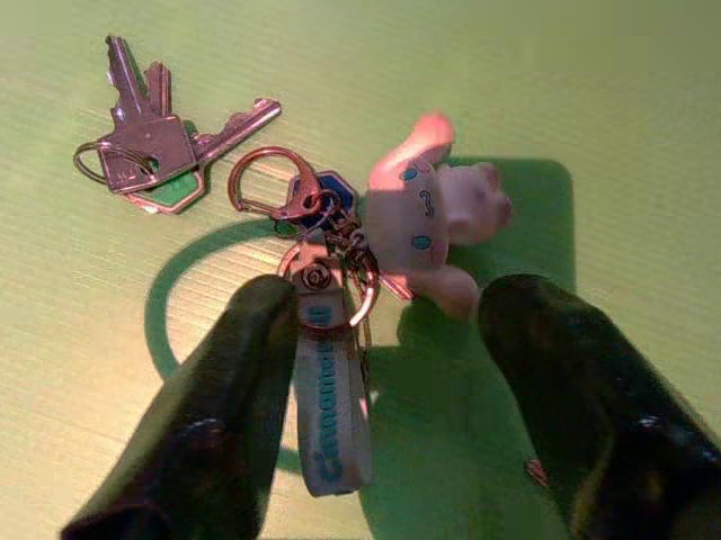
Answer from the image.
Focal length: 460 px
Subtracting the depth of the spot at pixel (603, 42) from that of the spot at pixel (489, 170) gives -2.1 centimeters.
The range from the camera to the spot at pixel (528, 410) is 8.6 centimeters.
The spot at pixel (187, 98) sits 13.5 centimeters from the camera.
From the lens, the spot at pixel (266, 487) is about 7.5 centimeters away.
